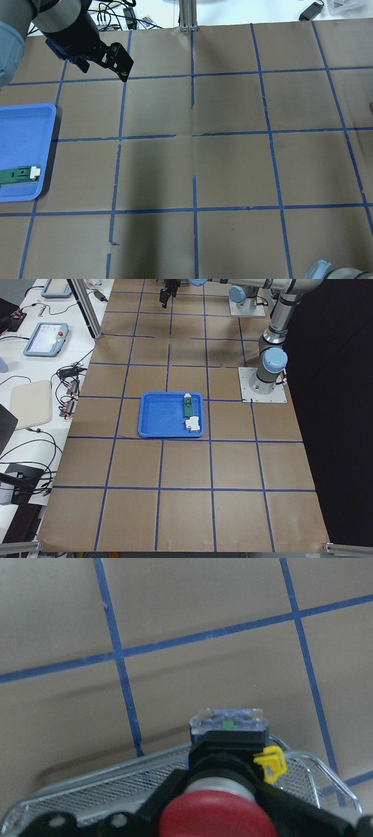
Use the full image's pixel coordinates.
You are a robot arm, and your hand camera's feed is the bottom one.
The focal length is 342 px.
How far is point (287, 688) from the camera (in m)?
0.43
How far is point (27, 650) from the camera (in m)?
0.37
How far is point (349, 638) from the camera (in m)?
0.46
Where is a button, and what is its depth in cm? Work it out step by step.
Location: (216, 812)
Edges: (161, 812), (265, 812)
Apparent size = 265 - 161 = 104 px
Actual size: about 3.4 cm
Depth = focal length * actual size / apparent size = 342 * 3.4 / 104 = 11.2 cm
